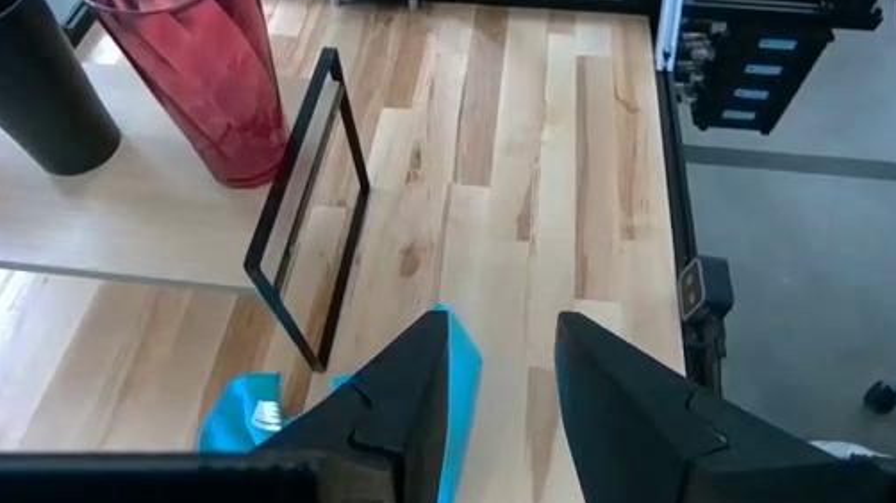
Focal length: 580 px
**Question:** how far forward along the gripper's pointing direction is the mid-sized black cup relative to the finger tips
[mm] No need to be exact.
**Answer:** approx. 257 mm

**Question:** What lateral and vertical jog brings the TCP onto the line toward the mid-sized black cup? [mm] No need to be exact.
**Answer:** 283 mm left and 36 mm up

